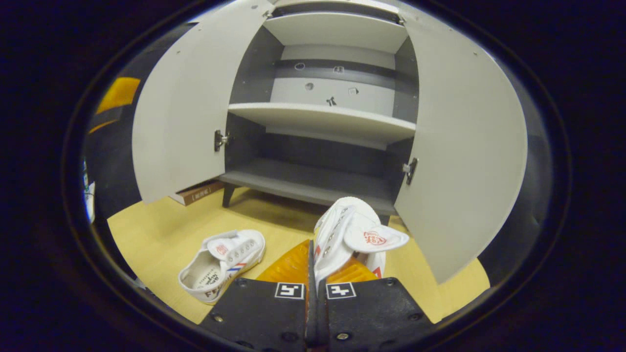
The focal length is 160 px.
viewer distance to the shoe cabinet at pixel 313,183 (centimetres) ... 38.9
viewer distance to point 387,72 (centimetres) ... 43.6
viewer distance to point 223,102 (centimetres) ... 30.8
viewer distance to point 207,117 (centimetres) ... 27.5
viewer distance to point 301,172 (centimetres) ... 46.7
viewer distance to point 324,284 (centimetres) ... 7.6
